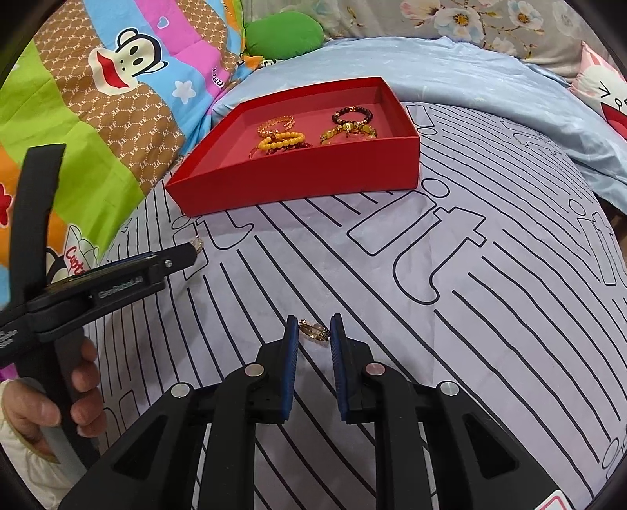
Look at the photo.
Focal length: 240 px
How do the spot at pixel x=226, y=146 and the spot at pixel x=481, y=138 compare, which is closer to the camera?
The spot at pixel x=481, y=138.
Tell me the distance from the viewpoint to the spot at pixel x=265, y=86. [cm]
About 41.1 cm.
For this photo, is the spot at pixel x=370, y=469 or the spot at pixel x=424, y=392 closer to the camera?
The spot at pixel x=424, y=392.
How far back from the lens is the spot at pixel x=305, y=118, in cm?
About 32.7 cm.
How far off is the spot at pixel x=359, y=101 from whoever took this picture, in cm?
About 31.8 cm.
